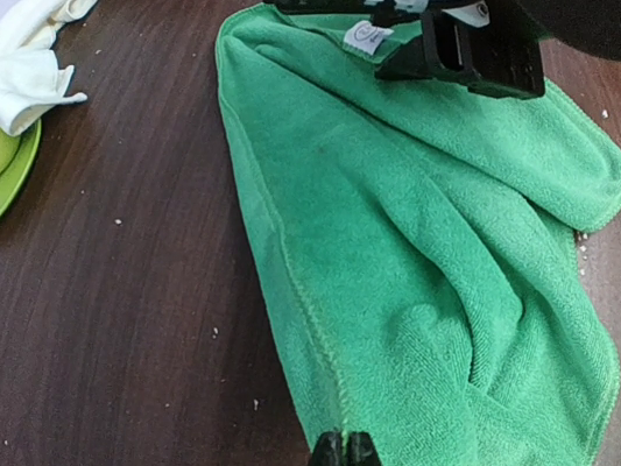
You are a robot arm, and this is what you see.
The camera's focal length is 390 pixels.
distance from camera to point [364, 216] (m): 0.217
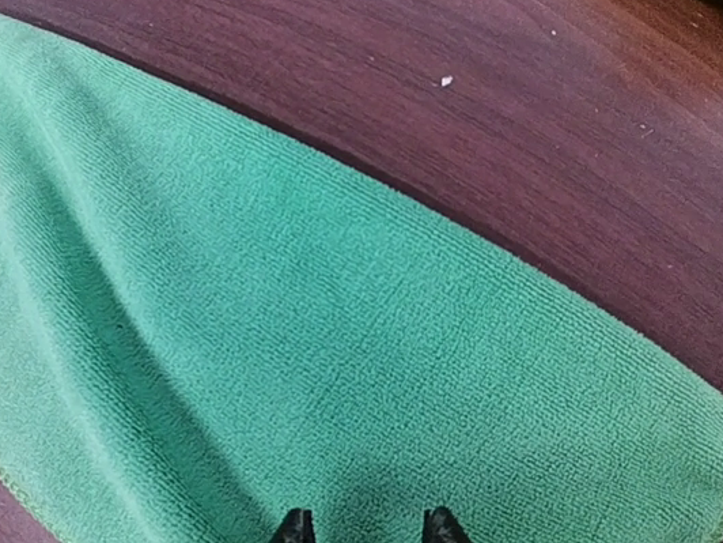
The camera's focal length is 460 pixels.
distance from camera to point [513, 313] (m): 0.115
